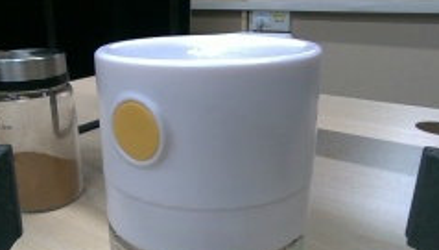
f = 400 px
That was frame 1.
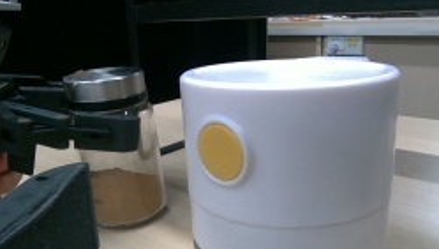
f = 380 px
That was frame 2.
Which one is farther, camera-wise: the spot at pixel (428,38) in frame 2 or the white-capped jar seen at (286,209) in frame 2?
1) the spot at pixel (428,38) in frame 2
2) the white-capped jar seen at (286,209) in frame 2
1
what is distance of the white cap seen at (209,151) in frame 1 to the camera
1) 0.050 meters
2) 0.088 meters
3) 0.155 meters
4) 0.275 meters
2
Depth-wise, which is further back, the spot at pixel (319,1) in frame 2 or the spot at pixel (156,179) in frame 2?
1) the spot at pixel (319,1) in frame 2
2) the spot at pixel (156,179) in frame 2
2
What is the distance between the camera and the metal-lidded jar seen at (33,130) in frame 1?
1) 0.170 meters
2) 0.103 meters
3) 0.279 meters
3
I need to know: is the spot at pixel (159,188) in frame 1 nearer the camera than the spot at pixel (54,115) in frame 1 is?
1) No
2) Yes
2
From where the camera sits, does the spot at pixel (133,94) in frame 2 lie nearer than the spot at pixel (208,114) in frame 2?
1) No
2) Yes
1
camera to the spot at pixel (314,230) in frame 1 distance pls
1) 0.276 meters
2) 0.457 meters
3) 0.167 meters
1
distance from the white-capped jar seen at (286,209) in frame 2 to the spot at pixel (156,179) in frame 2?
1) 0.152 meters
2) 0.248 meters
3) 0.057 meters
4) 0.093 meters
2
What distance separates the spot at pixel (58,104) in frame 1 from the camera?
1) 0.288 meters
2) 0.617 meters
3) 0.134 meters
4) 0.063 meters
1
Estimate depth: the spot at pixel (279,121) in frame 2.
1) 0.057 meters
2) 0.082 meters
2
